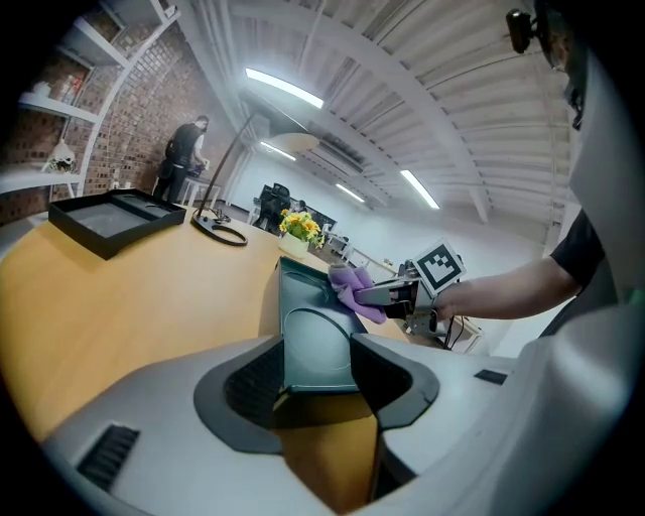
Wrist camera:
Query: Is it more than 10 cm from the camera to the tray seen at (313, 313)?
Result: Yes
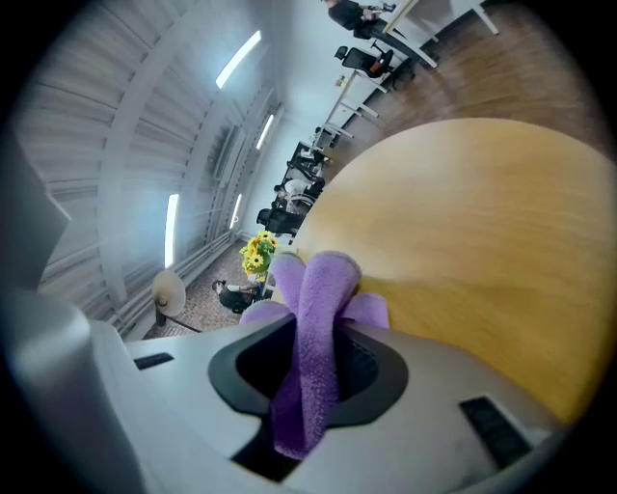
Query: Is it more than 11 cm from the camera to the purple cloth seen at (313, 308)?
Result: No
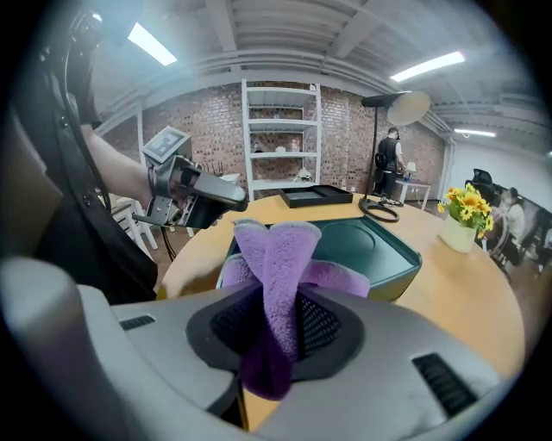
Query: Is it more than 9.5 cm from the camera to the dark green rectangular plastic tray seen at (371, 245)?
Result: Yes
